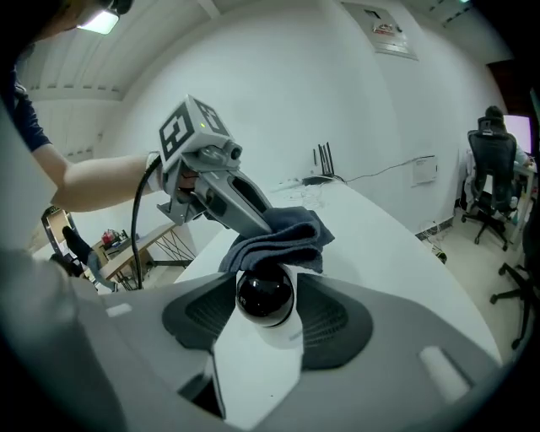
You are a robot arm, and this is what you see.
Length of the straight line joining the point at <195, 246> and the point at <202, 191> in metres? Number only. 1.664
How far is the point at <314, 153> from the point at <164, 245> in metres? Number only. 2.090
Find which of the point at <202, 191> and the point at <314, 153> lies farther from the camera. point at <314, 153>
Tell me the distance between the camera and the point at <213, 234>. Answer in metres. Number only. 1.343
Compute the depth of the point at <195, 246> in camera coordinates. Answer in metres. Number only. 1.475
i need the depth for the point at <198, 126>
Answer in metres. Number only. 0.095
